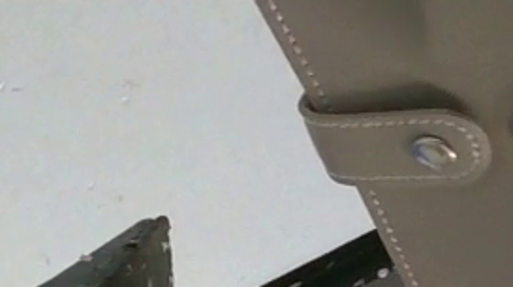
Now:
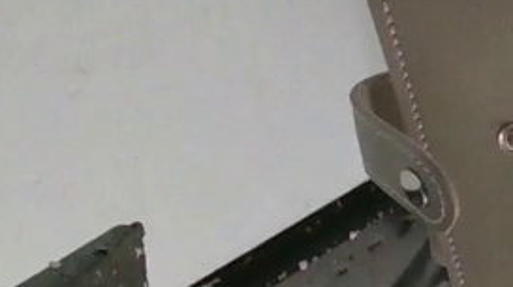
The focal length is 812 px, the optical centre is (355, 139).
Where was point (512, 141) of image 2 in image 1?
[444, 154]
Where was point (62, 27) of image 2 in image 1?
[110, 44]
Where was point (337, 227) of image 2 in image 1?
hidden
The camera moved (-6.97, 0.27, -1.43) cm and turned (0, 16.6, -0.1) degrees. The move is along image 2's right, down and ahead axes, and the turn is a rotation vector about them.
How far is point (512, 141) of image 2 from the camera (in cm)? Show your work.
Match in image 1: (444, 154)
Lens distortion: small
Corrected for the turn = (444, 154) rotated by (0, -16.6, 0.1) degrees = (207, 154)
Shift in x = 207 − 512 = -305 px
Pixels from centre = 207 − 355 = -148 px
Depth = (focal length × move right − pixels from centre × move ahead) / shift = (812 × (-6.97) − (-148) × (-1.43)) / (-305) = (-5659.64 − 211.64) / (-305) = -5871.28 / (-305) = 19.3 cm
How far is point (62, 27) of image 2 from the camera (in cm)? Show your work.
Match in image 1: (110, 44)
Lens distortion: small
Corrected for the turn = (110, 44) rotated by (0, -16.6, 0.1) degrees = (-180, 29)
Shift in x = -180 − 62 = -242 px
Pixels from centre = -180 − 355 = -535 px
Depth = (focal length × move right − pixels from centre × move ahead) / shift = (812 × (-6.97) − (-535) × (-1.43)) / (-242) = (-5659.64 − 765.05) / (-242) = -6424.69 / (-242) = 26.5 cm
